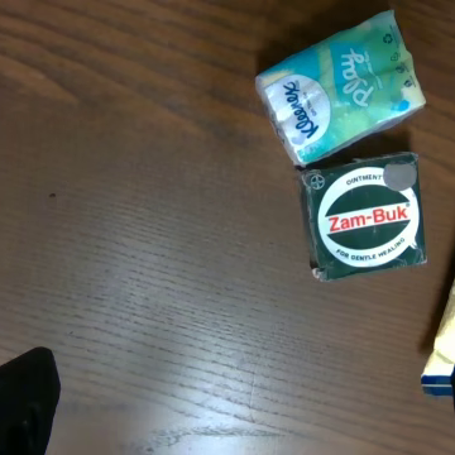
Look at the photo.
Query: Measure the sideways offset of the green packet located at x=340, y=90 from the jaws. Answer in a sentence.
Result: In the left-right direction, the green packet located at x=340, y=90 is displaced from the claw by 4.4 cm to the right.
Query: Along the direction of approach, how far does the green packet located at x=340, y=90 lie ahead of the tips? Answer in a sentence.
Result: Along the gripper's pointing direction, the green packet located at x=340, y=90 lies ahead of the fingertips by 14.2 cm.
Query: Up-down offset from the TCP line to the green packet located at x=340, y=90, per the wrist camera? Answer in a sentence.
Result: The end-effector-frame vertical offset from the gripper line to the green packet located at x=340, y=90 comes out to 4.4 cm up.
